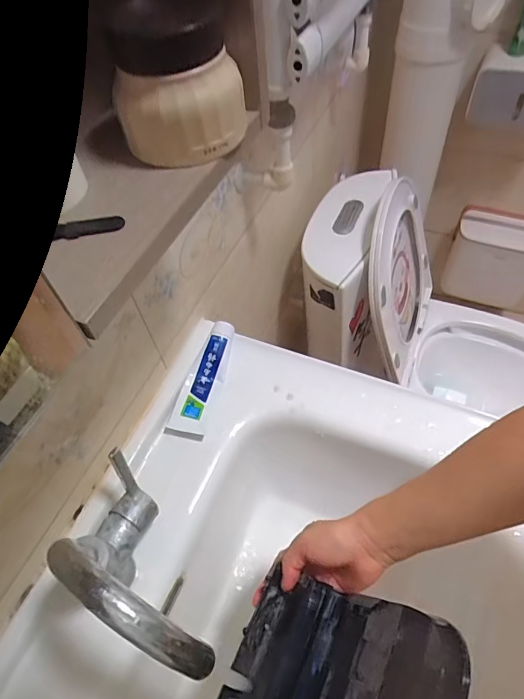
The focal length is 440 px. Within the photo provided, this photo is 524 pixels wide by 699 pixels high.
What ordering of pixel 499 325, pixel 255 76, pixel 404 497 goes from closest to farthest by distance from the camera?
pixel 255 76, pixel 404 497, pixel 499 325

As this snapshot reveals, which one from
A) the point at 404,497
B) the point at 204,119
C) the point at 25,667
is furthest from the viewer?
the point at 25,667

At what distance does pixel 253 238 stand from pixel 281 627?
59.1 cm

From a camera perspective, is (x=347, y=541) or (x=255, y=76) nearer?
(x=255, y=76)

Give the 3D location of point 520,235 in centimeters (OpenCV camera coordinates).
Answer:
(78.0, -34.3, 134.5)

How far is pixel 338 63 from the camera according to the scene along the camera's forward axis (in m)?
0.910

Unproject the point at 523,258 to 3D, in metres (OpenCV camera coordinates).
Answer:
(0.809, -0.283, 1.380)

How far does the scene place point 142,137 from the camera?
0.288 m

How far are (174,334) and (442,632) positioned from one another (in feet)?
1.474

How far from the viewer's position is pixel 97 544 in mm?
405

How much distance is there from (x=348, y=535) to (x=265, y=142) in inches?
19.73

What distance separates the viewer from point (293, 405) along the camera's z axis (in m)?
0.599

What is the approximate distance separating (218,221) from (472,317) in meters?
0.836

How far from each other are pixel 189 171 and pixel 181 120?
0.107 ft

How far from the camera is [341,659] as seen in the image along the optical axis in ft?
1.131

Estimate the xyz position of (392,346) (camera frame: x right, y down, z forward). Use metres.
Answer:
(0.273, -0.007, 0.928)

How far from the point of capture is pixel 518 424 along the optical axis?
0.337m

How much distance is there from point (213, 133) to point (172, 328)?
1.104 feet

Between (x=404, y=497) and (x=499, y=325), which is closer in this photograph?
(x=404, y=497)

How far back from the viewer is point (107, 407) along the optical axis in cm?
51.0

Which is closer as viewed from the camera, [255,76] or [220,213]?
[255,76]

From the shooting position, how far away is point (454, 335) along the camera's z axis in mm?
1206

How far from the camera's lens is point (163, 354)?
599 millimetres
